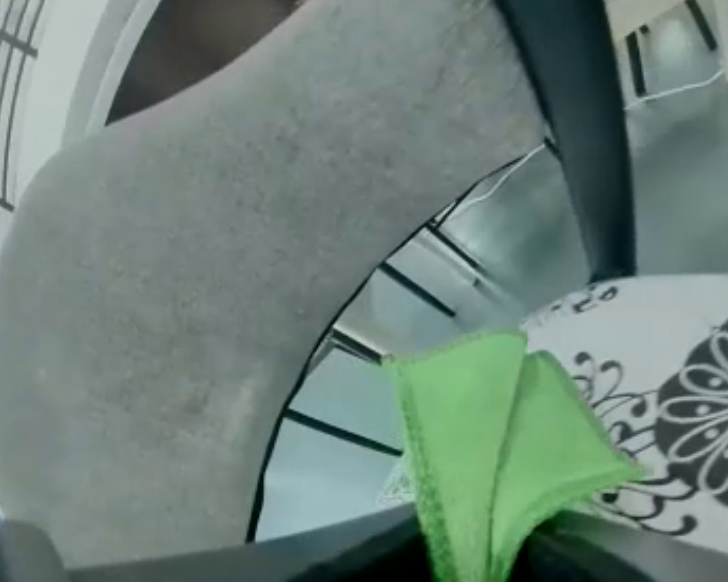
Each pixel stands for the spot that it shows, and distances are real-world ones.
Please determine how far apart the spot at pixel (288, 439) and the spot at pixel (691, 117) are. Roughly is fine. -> 85 inches
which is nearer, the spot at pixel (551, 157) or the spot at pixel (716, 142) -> the spot at pixel (716, 142)
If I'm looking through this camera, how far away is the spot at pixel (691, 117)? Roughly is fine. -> 21 inches
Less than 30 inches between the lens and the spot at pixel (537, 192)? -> nope
